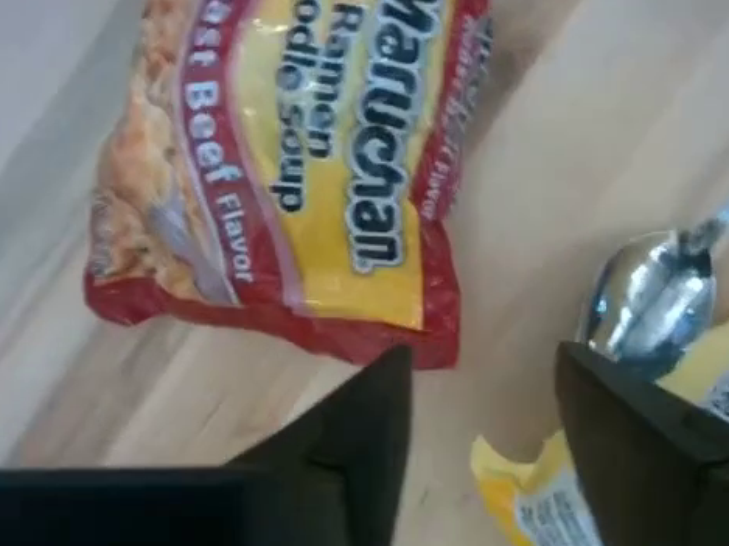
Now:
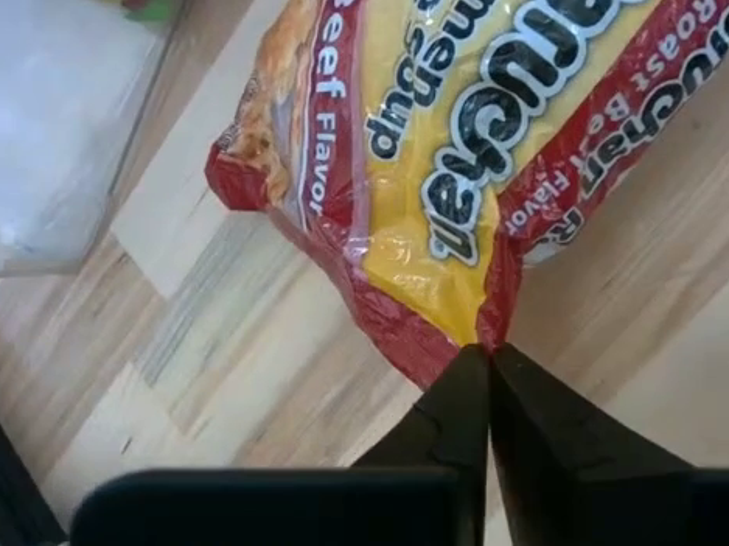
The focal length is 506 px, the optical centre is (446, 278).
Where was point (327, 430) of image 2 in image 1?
[124, 389]
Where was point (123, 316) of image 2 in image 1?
out of view
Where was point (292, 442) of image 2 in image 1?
[89, 408]
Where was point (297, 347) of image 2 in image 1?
[83, 318]
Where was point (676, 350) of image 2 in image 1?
hidden
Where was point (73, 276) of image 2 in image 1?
out of view
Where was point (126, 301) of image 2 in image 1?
out of view
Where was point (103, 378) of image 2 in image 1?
out of view
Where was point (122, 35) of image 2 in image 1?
out of view
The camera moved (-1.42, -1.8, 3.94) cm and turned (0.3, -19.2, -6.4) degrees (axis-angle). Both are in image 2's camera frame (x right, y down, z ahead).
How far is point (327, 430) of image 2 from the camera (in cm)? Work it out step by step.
In image 1: (124, 389)
Lens distortion: small
Without the rotation = (124, 389) rotated by (-0.3, 19.2, 6.4) degrees = (318, 354)
Parallax in y = 354 − 430 = -76 px
Pixels from centre = 354 − 278 = 76 px
Depth = (focal length × move down − pixels from centre × move ahead) ÷ parallax = (506 × (-1.8) − 76 × 3.94) ÷ (-76) = (-910.8 − 299.44) ÷ (-76) = -1210.24 ÷ (-76) = 15.9 cm
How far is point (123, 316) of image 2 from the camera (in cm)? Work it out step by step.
In image 1: out of view, so can't triangulate
Depth by eye ≈ 19.0 cm
